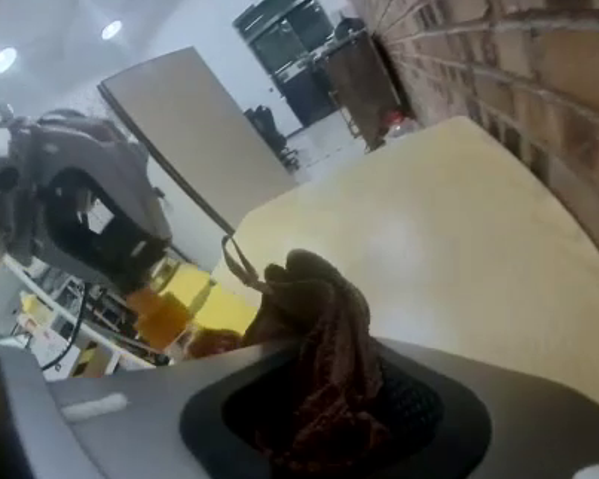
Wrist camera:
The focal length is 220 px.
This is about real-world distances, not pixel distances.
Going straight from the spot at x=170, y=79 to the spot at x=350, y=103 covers 1.43 m.
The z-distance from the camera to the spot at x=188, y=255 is 2.23 m.
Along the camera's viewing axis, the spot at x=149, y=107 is 1.31 m out.
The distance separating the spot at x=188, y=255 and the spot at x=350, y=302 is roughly 2.43 m.
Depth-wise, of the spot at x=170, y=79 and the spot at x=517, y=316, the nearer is the spot at x=517, y=316.
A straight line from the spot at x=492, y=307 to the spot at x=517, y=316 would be 0.02 m long.
